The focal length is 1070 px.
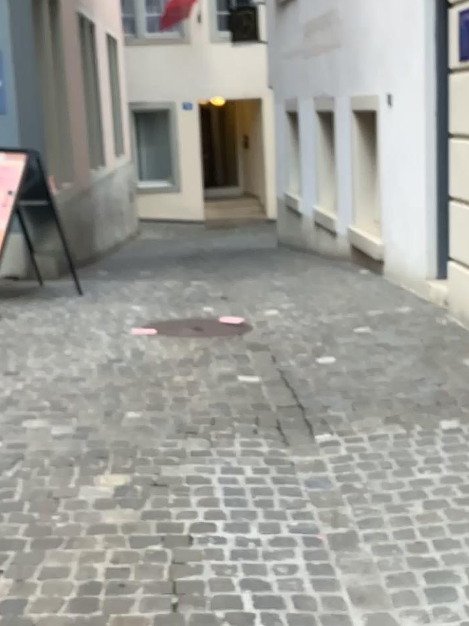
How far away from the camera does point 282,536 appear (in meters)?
3.48

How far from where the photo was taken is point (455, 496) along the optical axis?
146 inches

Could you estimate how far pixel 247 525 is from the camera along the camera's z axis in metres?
3.55

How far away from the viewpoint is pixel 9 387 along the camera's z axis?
5.02 meters

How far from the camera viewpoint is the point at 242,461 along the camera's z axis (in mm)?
4106
